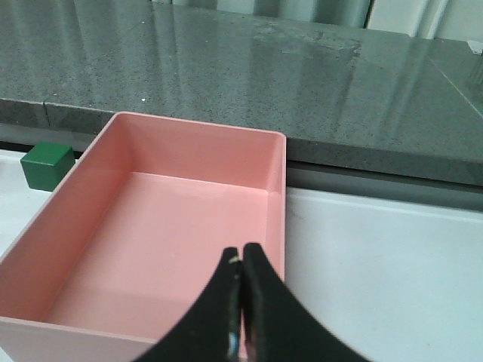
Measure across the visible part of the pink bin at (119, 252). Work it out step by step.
Real size ≈ 24.1 cm
Edge pixels: (19, 237), (283, 237)
Size in the image = 283 - 19 = 264 px
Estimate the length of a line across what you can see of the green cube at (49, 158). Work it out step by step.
Real size ≈ 7.0 cm
Edge pixels: (29, 184), (61, 144)
Size in the image = √((61 - 29)² + (184 - 144)²) = 51 px
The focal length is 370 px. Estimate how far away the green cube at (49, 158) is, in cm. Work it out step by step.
Depth = focal length · real size / size in the image = 370 · 7.0 / 51 = 50.8 cm
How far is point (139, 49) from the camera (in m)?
0.73
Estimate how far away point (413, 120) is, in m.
0.61
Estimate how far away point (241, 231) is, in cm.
49.1
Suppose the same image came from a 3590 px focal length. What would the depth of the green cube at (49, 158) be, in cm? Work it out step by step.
Depth = focal length · real size / size in the image = 3590 · 7.0 / 51 = 492.7 cm
